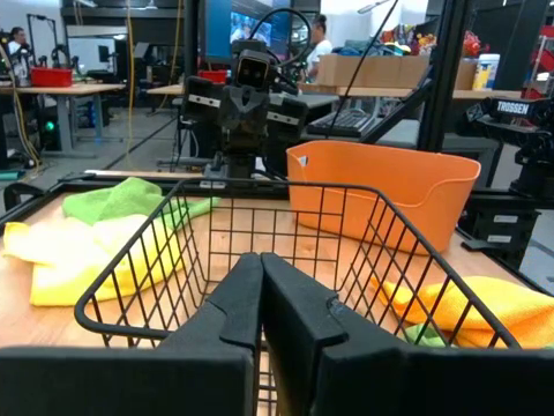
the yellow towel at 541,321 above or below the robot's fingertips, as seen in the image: below
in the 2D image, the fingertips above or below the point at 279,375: above
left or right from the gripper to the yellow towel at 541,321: right
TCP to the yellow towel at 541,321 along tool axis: 17.0 cm
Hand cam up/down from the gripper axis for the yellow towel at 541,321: down
